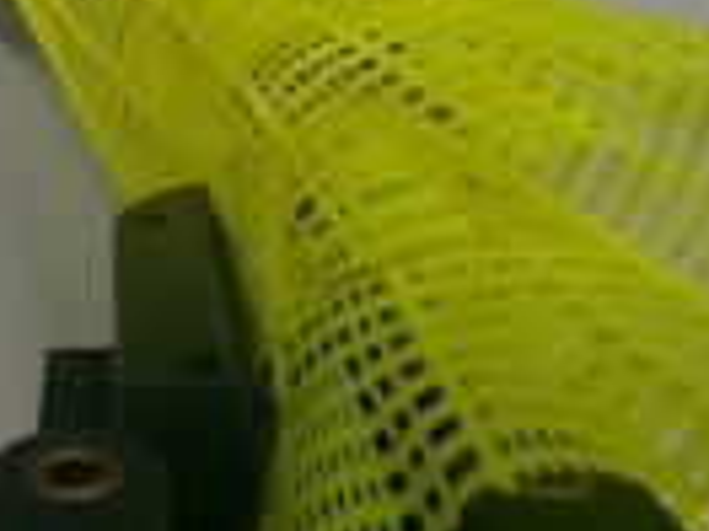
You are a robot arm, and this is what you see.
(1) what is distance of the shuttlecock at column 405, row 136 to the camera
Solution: 3.5 in.
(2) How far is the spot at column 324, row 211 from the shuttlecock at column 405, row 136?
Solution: 0.4 in.
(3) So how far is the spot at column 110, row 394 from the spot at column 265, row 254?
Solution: 0.6 in.
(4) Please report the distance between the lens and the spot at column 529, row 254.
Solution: 3.3 in.
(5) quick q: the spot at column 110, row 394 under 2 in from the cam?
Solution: Nope.
